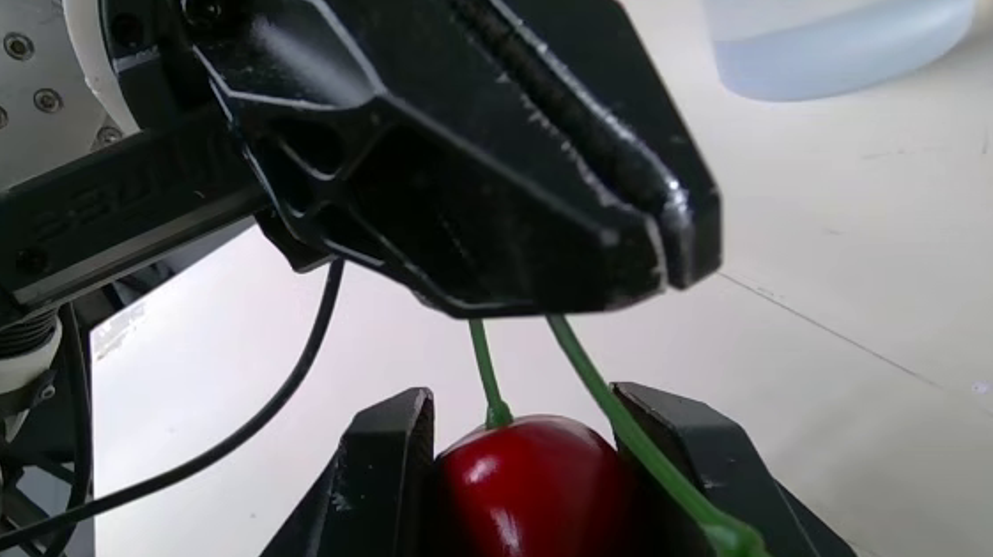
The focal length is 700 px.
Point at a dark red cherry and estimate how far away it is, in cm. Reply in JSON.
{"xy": [535, 538], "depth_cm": 7.2}
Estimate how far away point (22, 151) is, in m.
0.138
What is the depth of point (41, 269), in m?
0.106
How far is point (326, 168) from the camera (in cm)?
7.2
